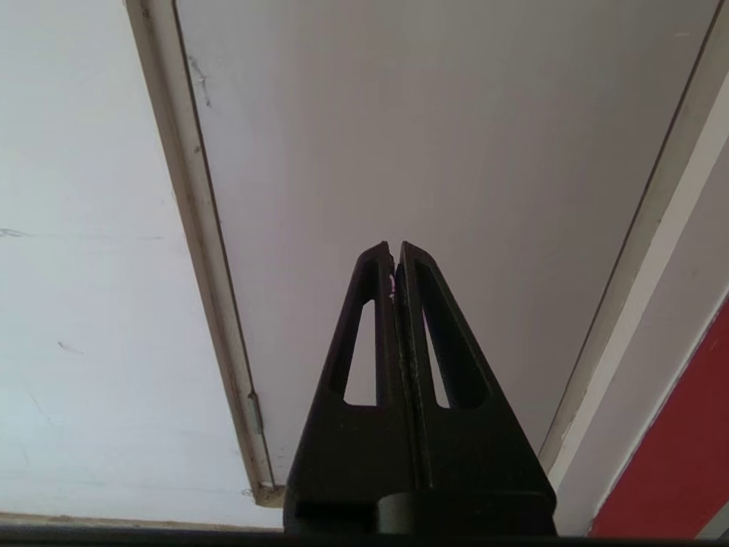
Depth comparison of point column 666, row 518 and point column 710, row 210: the farther is point column 666, row 518.
The camera's distance to point column 484, row 188 comes out to 22.8in.
As the crow flies, point column 484, row 188 to point column 666, row 518 is 21.9in.
Out of point column 78, row 169 and point column 4, row 328, the one further from the camera is point column 4, row 328.
Checking point column 699, row 61 against point column 112, row 471, the one with less depth is point column 699, row 61.
In the real scene, point column 112, row 471 and point column 78, row 169 are separated by 26.8in, point to point.
